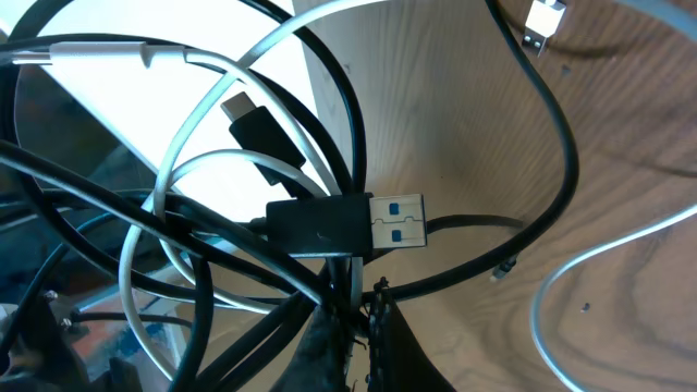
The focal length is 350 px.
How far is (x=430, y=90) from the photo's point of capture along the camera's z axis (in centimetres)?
29.1

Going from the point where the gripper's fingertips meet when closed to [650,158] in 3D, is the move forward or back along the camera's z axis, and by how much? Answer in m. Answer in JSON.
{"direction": "forward", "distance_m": 0.054}

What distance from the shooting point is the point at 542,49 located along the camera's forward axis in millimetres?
173

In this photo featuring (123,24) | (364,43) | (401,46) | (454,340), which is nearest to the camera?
(401,46)

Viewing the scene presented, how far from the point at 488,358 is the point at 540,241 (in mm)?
298

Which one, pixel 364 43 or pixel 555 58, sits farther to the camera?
pixel 364 43

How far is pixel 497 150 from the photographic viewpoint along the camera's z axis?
0.805ft

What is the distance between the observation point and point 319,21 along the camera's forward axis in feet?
1.55

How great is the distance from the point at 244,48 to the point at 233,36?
0.03 metres

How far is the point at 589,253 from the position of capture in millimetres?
205

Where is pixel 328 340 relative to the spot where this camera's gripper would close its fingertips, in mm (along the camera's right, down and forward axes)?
(-3, -5, -22)

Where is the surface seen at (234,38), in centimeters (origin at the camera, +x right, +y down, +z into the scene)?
(-17.8, -25.1, 56.6)

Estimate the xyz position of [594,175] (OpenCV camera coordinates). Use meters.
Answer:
(0.128, -0.010, 0.180)

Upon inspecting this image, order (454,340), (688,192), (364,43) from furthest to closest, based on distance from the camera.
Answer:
1. (454,340)
2. (364,43)
3. (688,192)

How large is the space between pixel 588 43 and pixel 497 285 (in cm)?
25.3

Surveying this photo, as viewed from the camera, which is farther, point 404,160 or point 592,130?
point 404,160

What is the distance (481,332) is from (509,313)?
0.387 feet

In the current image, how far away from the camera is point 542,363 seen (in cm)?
33.4

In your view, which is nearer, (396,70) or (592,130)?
(592,130)

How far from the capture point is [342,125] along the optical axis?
634mm

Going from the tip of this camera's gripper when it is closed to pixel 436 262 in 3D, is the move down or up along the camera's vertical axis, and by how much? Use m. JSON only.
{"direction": "down", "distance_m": 0.060}

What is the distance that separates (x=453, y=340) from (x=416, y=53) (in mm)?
493

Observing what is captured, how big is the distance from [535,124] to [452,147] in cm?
10.2

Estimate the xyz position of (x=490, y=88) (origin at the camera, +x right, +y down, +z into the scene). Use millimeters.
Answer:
(92, -67, 222)

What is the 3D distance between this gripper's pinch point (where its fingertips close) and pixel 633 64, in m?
0.15

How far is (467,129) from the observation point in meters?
0.27

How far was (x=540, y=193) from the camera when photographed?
0.22 m
